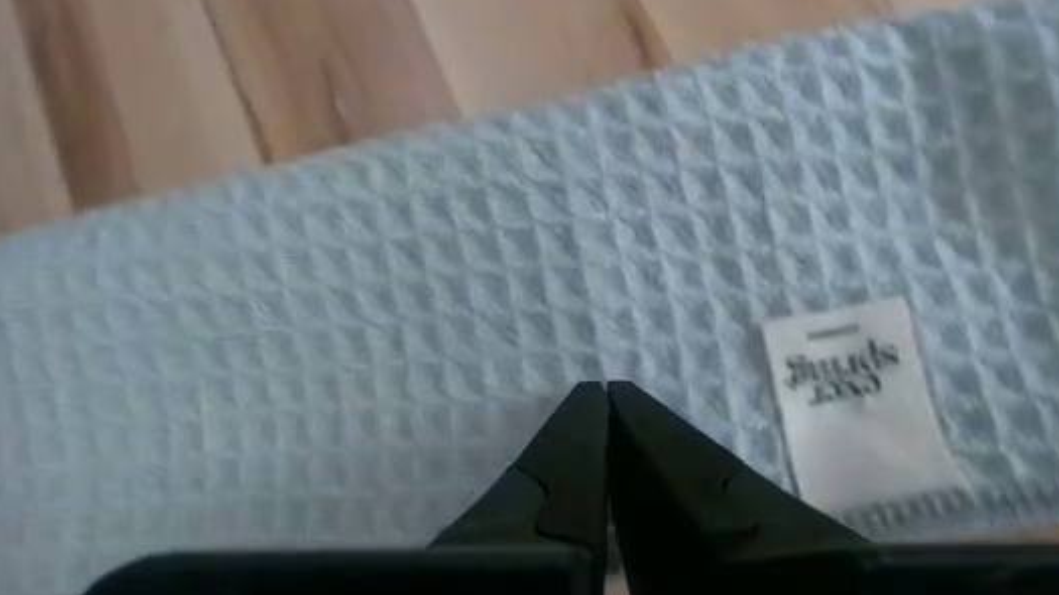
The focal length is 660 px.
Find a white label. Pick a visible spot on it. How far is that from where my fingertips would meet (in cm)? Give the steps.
Where the fingertips would meet: pixel (606, 408), depth: about 10.9 cm
White label: pixel (852, 404), depth: about 11.5 cm
Forward = object depth - fingertip depth = 11.5 - 10.9 = 0.6 cm
Right of the fingertips: about 4.4 cm
Down from the fingertips: about 0.1 cm
Straight-line distance = sqrt(forward^2 + right^2 + down^2) = sqrt(0.6^2 + 4.4^2 + 0.1^2) = 4.4 cm
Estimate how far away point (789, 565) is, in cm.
4.4
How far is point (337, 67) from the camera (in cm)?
14.2
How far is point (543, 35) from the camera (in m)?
0.137
